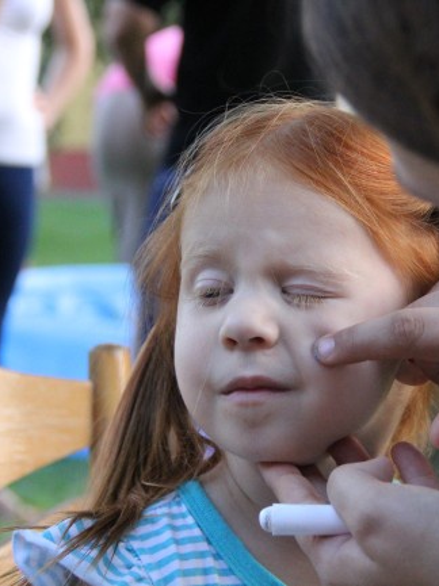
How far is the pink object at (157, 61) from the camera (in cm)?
413.5
